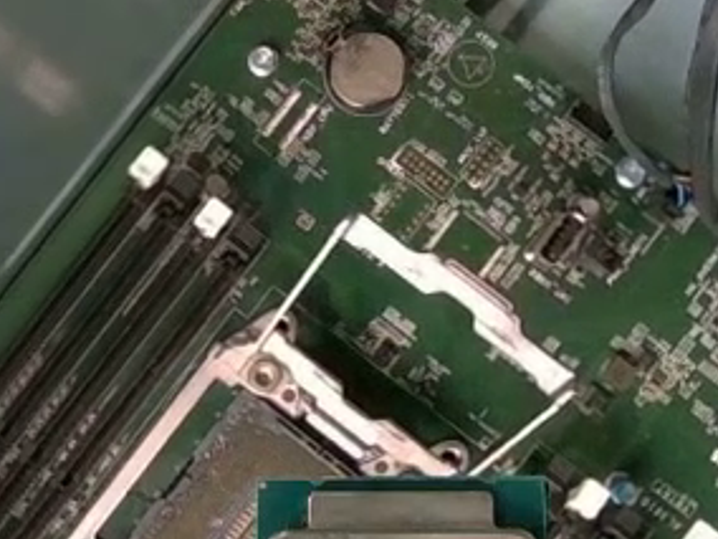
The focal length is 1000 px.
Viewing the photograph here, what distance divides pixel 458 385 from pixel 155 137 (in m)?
0.103

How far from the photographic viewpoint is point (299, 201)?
26.3cm

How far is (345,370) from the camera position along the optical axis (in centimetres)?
26.3

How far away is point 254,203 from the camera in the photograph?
263mm

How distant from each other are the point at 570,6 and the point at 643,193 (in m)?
0.057

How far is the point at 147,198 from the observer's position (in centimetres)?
25.7

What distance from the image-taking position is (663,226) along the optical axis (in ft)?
0.866

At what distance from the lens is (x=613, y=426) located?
0.264 m

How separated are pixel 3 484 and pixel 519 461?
134 mm

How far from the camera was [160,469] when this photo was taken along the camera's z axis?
262 millimetres

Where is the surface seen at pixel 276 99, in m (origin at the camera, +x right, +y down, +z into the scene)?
(-0.022, -0.045, 0.263)

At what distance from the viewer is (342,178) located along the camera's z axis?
263mm

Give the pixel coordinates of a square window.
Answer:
(408,264)

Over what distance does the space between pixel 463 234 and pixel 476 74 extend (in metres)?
0.042

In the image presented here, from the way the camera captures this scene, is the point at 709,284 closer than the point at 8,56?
No

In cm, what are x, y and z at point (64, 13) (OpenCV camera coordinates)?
(-5.4, -4.7, 18.0)

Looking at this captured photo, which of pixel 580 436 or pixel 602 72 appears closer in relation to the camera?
pixel 602 72

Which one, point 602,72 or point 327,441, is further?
point 327,441
